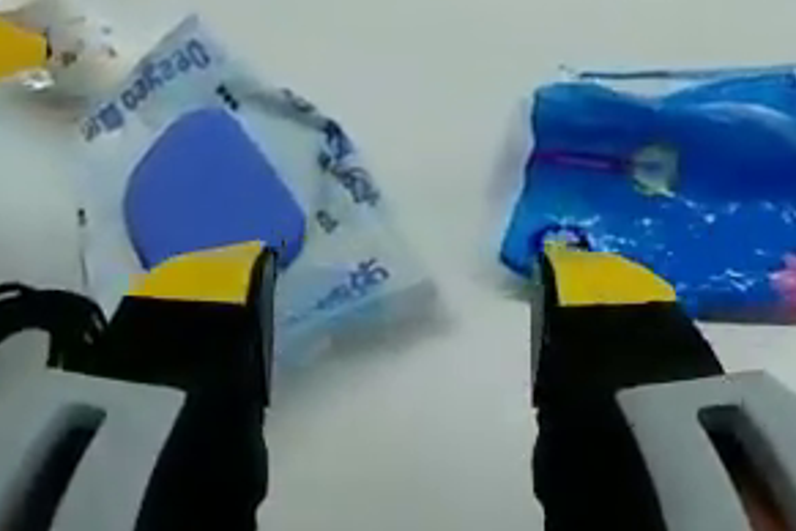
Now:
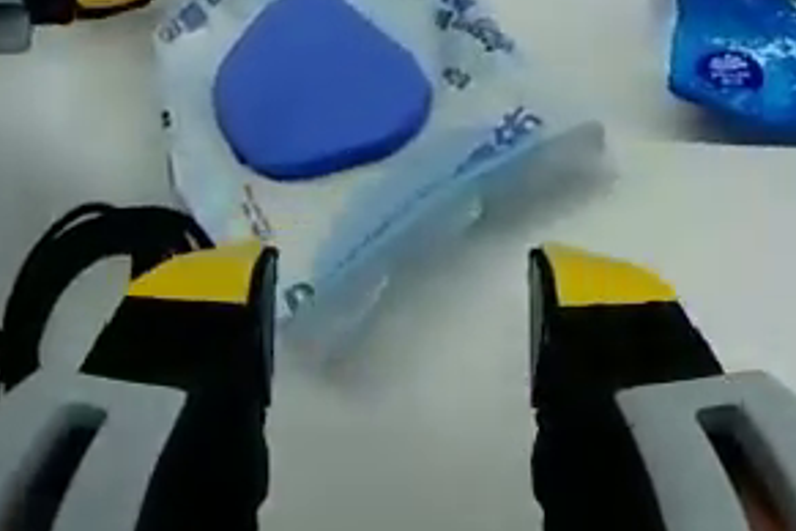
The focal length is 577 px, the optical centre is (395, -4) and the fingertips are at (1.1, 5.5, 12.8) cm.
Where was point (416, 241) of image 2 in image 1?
[274, 364]
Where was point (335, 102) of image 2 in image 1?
[224, 227]
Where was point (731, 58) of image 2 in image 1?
[565, 234]
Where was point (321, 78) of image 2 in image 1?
[215, 199]
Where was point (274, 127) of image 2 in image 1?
[174, 239]
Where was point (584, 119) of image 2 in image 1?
[423, 278]
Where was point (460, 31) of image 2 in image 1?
[335, 178]
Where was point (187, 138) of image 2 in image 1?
[99, 238]
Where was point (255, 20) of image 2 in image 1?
[165, 132]
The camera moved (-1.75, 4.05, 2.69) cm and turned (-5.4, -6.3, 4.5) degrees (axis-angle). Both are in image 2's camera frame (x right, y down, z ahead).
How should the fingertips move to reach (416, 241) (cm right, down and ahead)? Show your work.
Same point in image 1: (274, 364)
Lens distortion: too large to triangulate
Depth by eye ≈ 14.1 cm
Right of the camera ≈ 0.5 cm
Down from the camera ≈ 6.4 cm
Offset = (right, down, depth) − fingertips = (0.5, 6.4, 14.1) − (1.1, 5.5, 12.8) = (-0.6, 0.9, 1.3) cm
Between the fingers? maybe
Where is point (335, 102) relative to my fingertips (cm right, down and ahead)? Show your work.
Same point in image 1: (224, 227)
Lens distortion: too large to triangulate
Depth by eye ≈ 20.2 cm
Right of the camera = (x − centre x) × depth / focal length = (335 − 395) × 20.2 / 577 = -2.1 cm
Down from the camera = (y − centre y) × depth / focal length = (102 − (-4)) × 20.2 / 577 = 3.7 cm
Offset = (right, down, depth) − fingertips = (-2.1, 3.7, 20.2) − (1.1, 5.5, 12.8) = (-3.2, -1.8, 7.4) cm
Between the fingers? no
